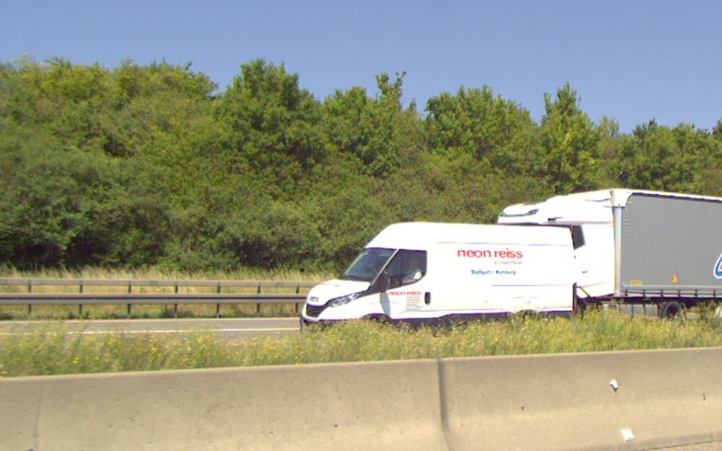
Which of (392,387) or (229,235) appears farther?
(229,235)

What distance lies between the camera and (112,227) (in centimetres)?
3381

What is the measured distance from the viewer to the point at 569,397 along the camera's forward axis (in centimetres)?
621

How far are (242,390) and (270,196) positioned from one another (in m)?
33.7

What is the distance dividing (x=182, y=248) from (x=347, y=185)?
947 cm

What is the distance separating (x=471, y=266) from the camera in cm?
1575

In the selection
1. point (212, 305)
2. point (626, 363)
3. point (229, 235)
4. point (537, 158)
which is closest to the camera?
point (626, 363)

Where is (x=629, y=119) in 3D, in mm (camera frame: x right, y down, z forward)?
(19922, -7580, 55565)

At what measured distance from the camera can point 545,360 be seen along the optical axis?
6.21 metres

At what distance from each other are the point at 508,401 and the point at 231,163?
35.2 meters

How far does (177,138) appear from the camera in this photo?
129 ft

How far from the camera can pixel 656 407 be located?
6510mm

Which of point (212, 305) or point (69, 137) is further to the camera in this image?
point (69, 137)

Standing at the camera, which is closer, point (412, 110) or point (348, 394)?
point (348, 394)

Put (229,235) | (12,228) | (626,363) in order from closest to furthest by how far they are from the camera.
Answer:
(626,363) → (12,228) → (229,235)

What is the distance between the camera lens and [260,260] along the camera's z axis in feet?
119

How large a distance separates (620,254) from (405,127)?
31259 millimetres

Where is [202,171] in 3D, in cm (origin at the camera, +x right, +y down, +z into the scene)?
(-739, -242, 3814)

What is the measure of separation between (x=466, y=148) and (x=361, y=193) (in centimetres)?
1119

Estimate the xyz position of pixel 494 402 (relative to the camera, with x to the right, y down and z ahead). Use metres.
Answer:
(1.05, 1.34, 5.93)

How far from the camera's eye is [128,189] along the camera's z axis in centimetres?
3344

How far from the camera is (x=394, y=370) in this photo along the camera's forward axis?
564cm

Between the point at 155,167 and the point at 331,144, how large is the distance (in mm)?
11646
